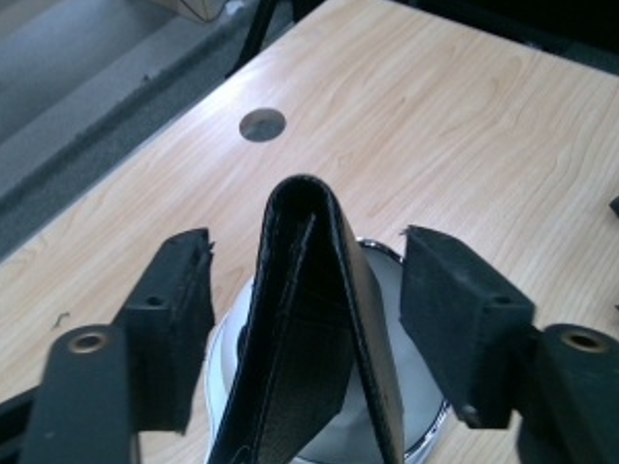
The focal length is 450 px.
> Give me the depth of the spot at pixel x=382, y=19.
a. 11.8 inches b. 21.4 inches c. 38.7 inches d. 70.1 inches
b.
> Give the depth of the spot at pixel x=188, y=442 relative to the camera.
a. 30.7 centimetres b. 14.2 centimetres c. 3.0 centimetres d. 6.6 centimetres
a.
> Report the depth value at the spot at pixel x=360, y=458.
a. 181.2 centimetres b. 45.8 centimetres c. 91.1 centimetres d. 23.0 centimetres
d.
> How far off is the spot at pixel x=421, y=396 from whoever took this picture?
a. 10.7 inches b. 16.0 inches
a.
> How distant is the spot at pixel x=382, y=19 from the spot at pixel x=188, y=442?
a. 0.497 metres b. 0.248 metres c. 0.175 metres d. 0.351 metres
a.
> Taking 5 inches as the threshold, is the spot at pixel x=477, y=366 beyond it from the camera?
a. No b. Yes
a.
